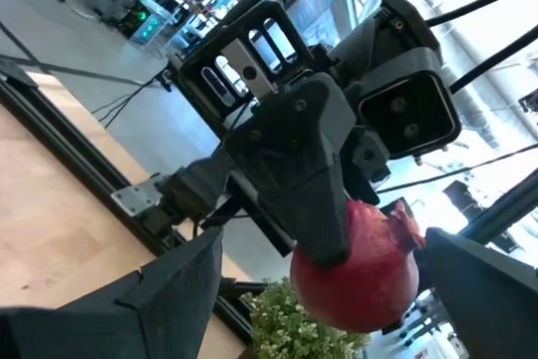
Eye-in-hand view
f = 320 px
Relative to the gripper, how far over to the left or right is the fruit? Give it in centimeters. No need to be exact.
right: 1

